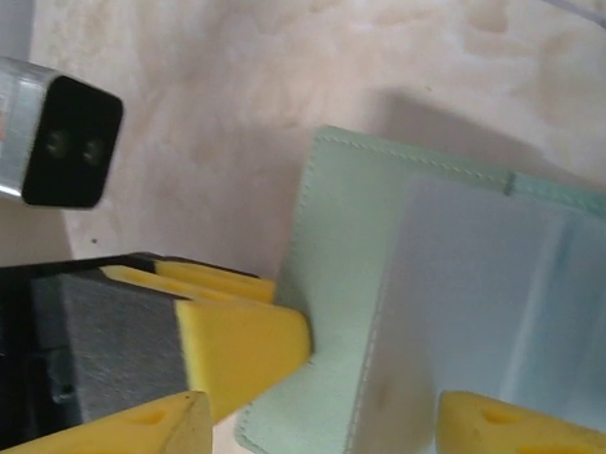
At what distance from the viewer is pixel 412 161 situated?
136 mm

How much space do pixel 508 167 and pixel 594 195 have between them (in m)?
0.023

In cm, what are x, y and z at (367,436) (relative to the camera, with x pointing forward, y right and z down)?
(9.4, 1.2, 3.9)

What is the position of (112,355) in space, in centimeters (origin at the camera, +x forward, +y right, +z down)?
(13.8, -5.1, 3.4)

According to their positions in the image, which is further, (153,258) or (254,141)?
(254,141)

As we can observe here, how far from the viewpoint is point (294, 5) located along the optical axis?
204 millimetres

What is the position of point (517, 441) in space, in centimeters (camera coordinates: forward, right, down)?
(7.0, 3.0, 3.0)

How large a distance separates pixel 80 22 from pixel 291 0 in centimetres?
29.8

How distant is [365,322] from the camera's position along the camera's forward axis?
0.144 metres

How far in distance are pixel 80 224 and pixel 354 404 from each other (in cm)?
31.1

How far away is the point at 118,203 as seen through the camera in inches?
13.26

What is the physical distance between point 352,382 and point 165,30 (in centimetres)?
24.0

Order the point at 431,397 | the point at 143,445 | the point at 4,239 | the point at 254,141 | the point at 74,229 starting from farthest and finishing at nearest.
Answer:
the point at 74,229 > the point at 254,141 > the point at 4,239 > the point at 431,397 > the point at 143,445

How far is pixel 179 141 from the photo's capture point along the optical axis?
0.275 metres

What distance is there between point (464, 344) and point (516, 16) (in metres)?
0.086

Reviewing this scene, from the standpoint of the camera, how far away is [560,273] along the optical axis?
11.6 centimetres

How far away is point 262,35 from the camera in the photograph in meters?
0.221

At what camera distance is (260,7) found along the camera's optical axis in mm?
223

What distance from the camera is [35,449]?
7.1 centimetres

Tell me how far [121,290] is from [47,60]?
45.6 centimetres

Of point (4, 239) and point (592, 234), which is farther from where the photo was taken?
point (4, 239)

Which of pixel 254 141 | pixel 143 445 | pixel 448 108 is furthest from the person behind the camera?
pixel 254 141
